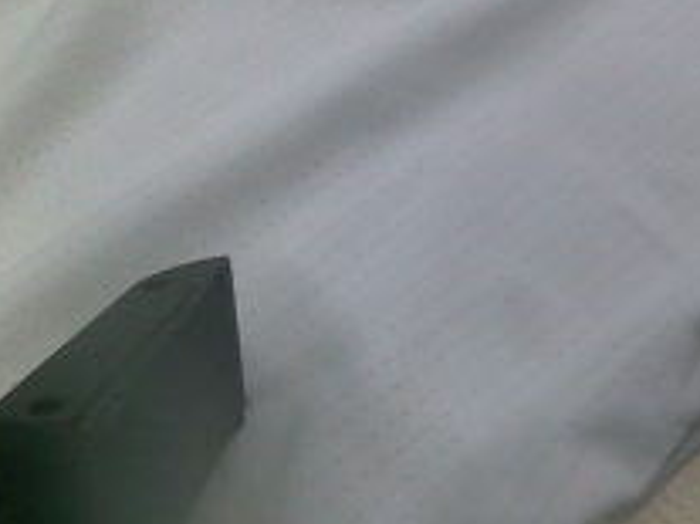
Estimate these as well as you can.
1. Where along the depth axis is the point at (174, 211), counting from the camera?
I'd estimate 140 millimetres.
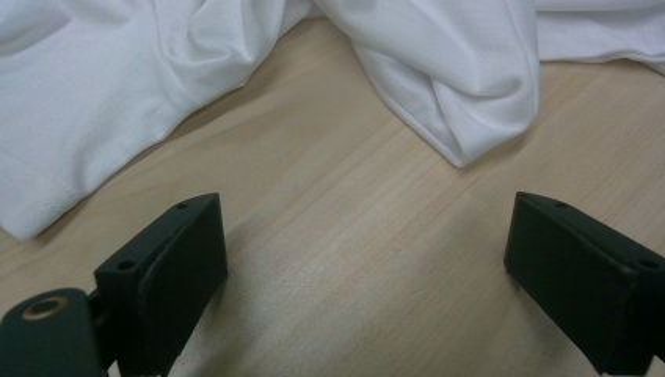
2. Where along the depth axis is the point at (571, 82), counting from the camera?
I'd estimate 139 millimetres.
